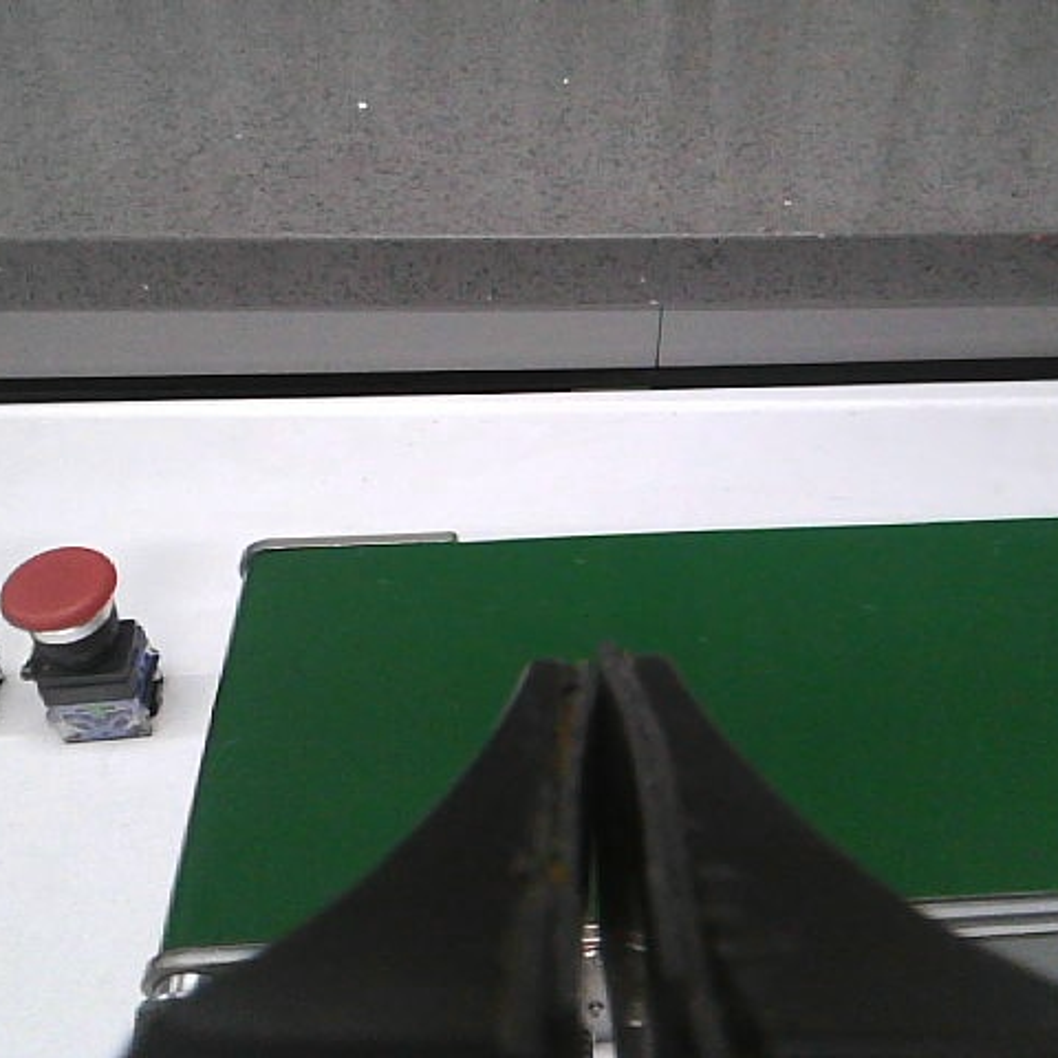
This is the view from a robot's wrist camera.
Operator: To widen the gap between the green belt at (765, 706) and the red button at (67, 598), which way in the picture should the green belt at (765, 706) be slid, right or left?
Robot: right
Operator: If the red button at (67, 598) had been mistakenly moved to exactly where the green belt at (765, 706) is, which way would it need to go back in the image, left or right?
Robot: left
